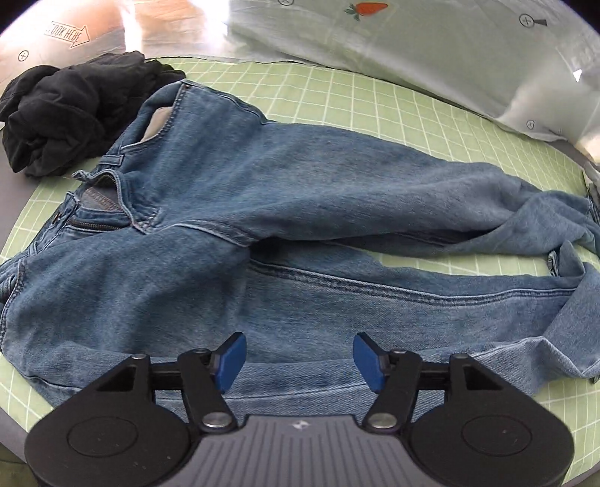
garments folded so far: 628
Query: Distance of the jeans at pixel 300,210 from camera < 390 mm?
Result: yes
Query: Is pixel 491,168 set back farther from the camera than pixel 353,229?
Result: yes
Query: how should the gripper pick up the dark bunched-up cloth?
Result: pinch a raised fold of it and lift slowly so it doesn't drag anything else along.
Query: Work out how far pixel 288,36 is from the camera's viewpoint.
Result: 375 mm
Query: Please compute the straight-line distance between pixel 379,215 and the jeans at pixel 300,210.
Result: 58 mm
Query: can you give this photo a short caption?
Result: clothes laid out before a robot gripper
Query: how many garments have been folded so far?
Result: 628 garments have been folded so far.
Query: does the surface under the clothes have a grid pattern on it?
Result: yes, it's light green with pale grid lines.
